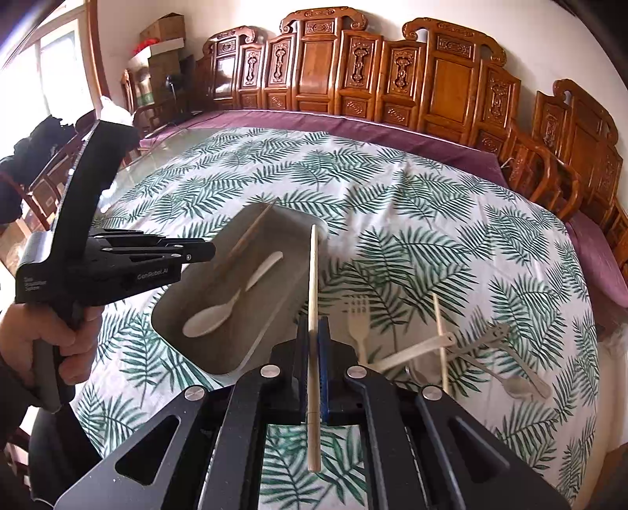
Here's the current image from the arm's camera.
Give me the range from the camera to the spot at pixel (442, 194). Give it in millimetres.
408 mm
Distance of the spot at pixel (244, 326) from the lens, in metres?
0.251 m
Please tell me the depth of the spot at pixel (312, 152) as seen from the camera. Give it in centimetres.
51.9 cm
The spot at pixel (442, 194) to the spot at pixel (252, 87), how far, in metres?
1.407 m
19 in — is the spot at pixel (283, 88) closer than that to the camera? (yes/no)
no
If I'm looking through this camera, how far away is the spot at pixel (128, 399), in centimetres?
18.5 cm
